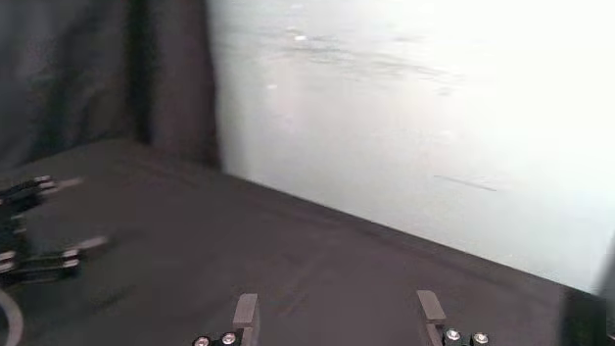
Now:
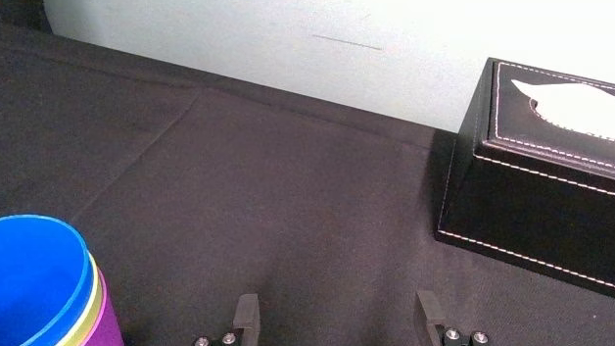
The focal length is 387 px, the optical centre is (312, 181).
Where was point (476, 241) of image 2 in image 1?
out of view
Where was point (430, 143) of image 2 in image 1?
[558, 300]
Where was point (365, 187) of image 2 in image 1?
[493, 340]
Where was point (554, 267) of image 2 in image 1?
out of view
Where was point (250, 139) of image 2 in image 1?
[383, 279]
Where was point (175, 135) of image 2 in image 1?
[321, 269]
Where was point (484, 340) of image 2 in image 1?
on the gripper
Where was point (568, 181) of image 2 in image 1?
out of view
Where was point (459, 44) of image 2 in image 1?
[582, 192]
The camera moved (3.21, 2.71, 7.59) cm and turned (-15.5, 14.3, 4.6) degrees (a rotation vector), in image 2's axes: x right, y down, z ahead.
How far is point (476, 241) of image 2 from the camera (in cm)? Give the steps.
Match in image 1: out of view, so can't triangulate
Depth by eye ≈ 28.1 cm
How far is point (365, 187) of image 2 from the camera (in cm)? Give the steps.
Match in image 1: (493, 340)
Lens distortion: small
With the camera's turn undone = (493, 340) rotated by (15.5, -14.3, -4.6) degrees = (384, 211)
Shift in y = 211 - 187 = 24 px
Pixels from centre = 211 - 181 = 30 px
Depth = (focal length * move down - pixels from centre * move ahead) / shift = (387 * 2.71 - 30 * 7.59) / 24 = (1048.77 - 227.7) / 24 = 821.07 / 24 = 34.2 cm
